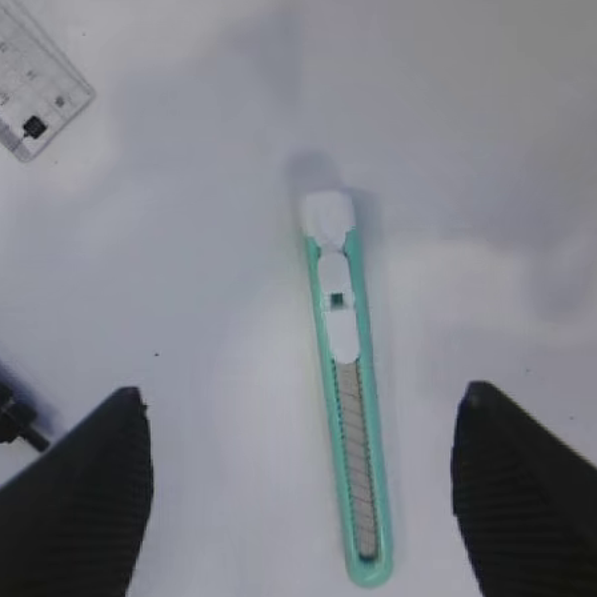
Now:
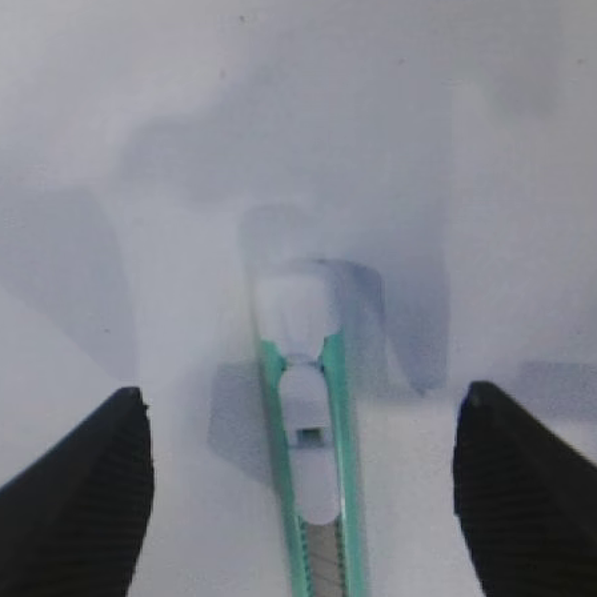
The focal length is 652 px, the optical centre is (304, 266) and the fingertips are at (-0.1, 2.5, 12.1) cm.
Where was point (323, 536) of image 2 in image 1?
[347, 371]
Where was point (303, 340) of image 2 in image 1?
[332, 235]
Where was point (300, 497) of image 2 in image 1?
[331, 344]
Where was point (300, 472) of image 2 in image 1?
[331, 327]
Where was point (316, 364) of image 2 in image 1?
[341, 251]
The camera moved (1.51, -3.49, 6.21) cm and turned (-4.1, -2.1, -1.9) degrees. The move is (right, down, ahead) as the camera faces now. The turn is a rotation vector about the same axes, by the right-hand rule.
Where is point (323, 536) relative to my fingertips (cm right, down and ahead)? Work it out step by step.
Same point in image 1: (347, 371)
Lens distortion: small
Corrected for the turn = (347, 371) rotated by (4.1, 2.1, 1.9) degrees = (368, 326)
Parallax in y = 326 - 536 = -210 px
Pixels from centre = 326 - 266 = 60 px
Depth = (focal length * move down - pixels from centre * move ahead) / parallax = (652 * (-3.49) - 60 * 6.21) / (-210) = (-2275.48 - 372.6) / (-210) = -2648.08 / (-210) = 12.6 cm
Right of the camera = (x - centre x) * depth / focal length = (323 - 304) * 12.6 / 652 = 0.4 cm
Down from the camera = (y - centre y) * depth / focal length = (536 - 266) * 12.6 / 652 = 5.2 cm
From the fingertips = (right, down, depth) - fingertips = (0.4, 5.2, 12.6) - (-0.1, 2.5, 12.1) = (0.5, 2.7, 0.5) cm
Between the fingers? no
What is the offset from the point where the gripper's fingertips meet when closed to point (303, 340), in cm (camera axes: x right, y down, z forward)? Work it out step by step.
Same point in image 1: (332, 235)
Lens distortion: small
Corrected for the turn = (332, 235) rotated by (4.1, 2.1, 1.9) degrees = (358, 189)
Parallax in y = 189 - 340 = -151 px
Pixels from centre = 189 - 266 = -77 px
Depth = (focal length * move down - pixels from centre * move ahead) / parallax = (652 * (-3.49) - (-77) * 6.21) / (-151) = (-2275.48 - (-478.17)) / (-151) = -1797.31 / (-151) = 11.9 cm
Right of the camera = (x - centre x) * depth / focal length = (303 - 304) * 11.9 / 652 = 0.0 cm
Down from the camera = (y - centre y) * depth / focal length = (340 - 266) * 11.9 / 652 = 1.4 cm
From the fingertips = (right, down, depth) - fingertips = (0.0, 1.4, 11.9) - (-0.1, 2.5, 12.1) = (0.1, -1.1, -0.2) cm
Between the fingers? maybe
